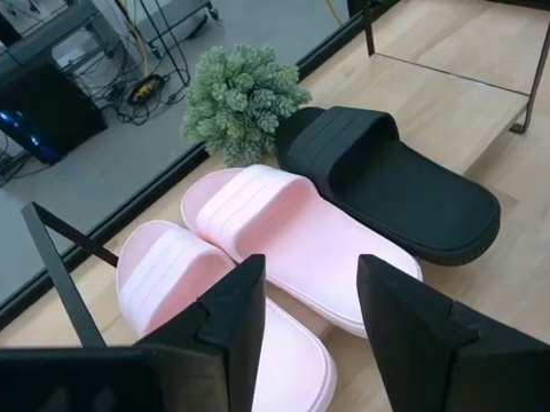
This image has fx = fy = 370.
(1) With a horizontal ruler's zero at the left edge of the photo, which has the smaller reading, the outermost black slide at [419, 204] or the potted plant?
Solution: the potted plant
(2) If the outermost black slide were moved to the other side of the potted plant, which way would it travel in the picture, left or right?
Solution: left
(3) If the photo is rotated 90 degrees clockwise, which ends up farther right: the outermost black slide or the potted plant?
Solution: the potted plant
